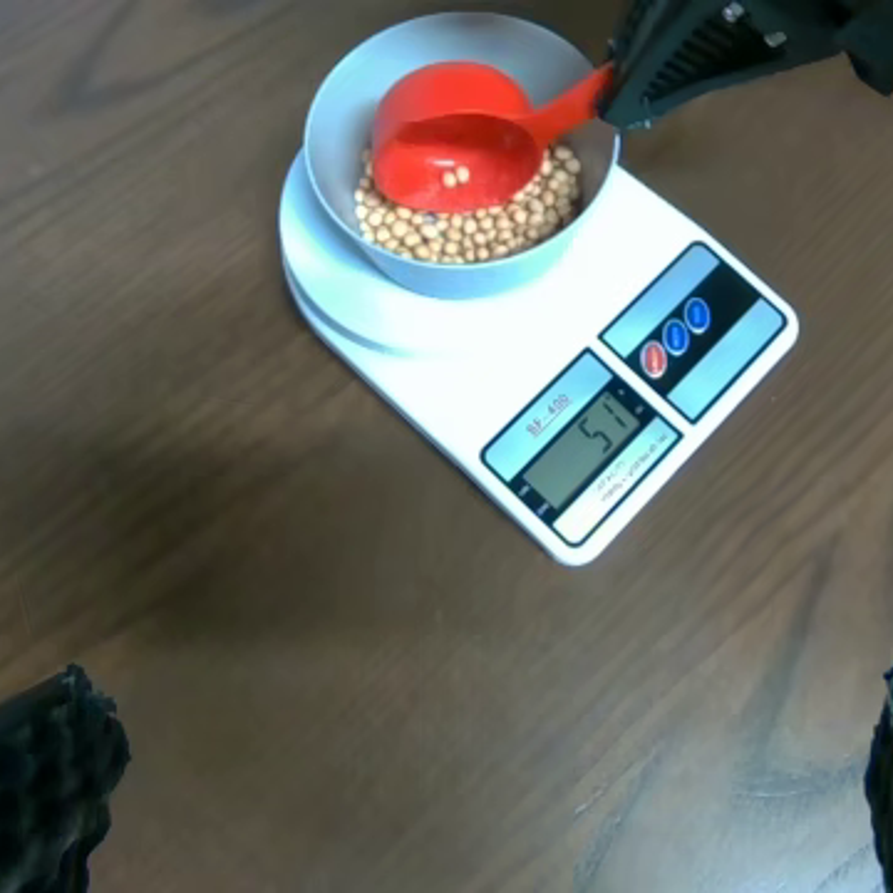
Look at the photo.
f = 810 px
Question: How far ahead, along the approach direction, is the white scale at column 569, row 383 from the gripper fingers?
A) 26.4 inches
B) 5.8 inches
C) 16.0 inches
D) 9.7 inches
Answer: D

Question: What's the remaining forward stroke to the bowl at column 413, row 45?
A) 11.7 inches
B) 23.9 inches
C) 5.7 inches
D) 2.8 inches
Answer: A

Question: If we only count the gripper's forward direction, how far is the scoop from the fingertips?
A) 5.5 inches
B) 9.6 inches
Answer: B

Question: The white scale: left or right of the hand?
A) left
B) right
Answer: B

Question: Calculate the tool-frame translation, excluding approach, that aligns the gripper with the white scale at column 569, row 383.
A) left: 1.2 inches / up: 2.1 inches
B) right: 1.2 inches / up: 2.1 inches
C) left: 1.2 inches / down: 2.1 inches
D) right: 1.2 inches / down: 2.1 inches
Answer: D

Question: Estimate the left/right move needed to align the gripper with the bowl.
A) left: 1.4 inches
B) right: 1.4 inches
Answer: A

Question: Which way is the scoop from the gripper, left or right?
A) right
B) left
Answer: B

